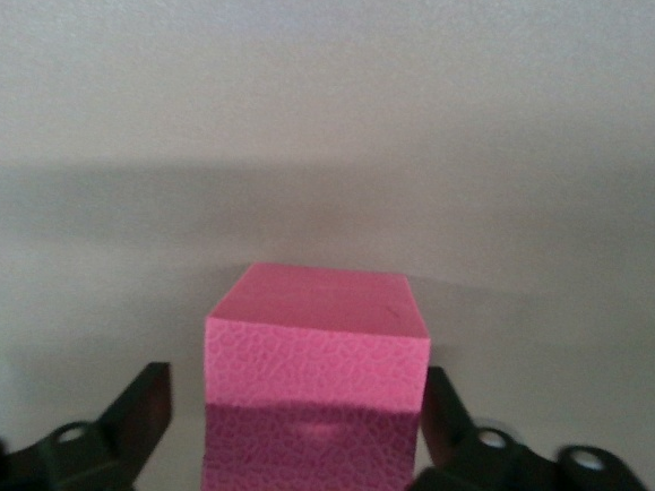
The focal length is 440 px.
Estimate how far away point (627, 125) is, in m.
0.14
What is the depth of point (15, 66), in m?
0.16
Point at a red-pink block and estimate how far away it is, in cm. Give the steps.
Location: (316, 352)
Edge pixels: (205, 376), (424, 380)
Span in the image = √((424 − 205)² + (380 − 376)²) = 219 px
Actual span ≈ 6.0 cm
Depth = focal length × actual span ÷ span in the image = 440 × 6.0 ÷ 219 = 12.1 cm
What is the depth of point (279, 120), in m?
0.16
